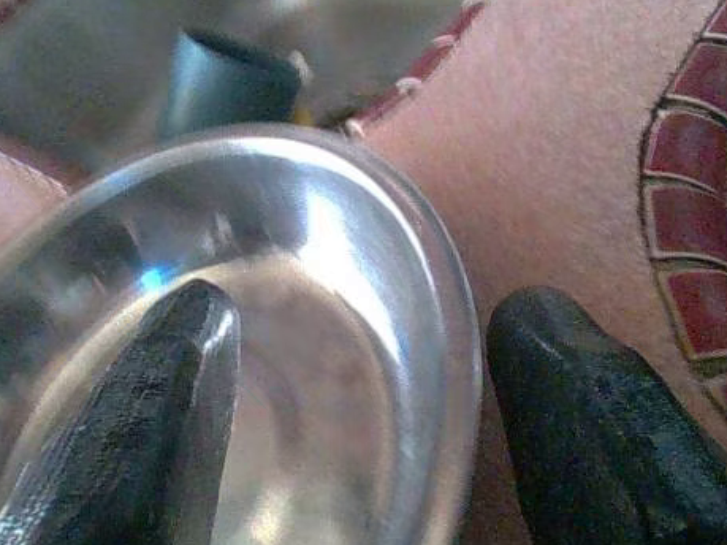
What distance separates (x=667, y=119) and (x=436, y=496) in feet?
0.320

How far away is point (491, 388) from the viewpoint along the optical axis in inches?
4.51

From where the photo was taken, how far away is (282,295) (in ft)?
0.497

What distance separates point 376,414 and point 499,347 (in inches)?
1.30

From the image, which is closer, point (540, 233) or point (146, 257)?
point (540, 233)

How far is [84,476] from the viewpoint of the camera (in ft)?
0.191

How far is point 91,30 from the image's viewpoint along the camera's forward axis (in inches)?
18.68

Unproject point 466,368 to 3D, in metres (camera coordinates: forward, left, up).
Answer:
(0.092, -0.014, -0.014)

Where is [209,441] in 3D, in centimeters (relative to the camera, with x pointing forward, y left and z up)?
(8.0, 2.0, -2.2)

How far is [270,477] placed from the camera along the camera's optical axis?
0.410 feet

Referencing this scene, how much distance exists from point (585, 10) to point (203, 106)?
24.0cm

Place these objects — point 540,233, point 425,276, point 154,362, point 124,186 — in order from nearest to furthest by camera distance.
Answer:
point 154,362
point 425,276
point 540,233
point 124,186

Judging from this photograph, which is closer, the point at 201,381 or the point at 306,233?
the point at 201,381

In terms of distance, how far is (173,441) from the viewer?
2.52 inches

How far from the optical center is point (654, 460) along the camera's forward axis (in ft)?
0.206

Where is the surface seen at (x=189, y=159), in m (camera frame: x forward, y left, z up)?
(0.147, 0.041, 0.026)

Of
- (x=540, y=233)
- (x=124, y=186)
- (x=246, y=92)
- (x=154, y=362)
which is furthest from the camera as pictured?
(x=246, y=92)

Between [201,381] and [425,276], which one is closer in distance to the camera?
[201,381]

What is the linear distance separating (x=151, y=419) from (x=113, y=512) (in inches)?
0.42

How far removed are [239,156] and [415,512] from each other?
0.090 meters

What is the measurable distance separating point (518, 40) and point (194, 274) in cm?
10.4

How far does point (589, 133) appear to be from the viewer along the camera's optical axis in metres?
0.141

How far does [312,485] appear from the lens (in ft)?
0.394
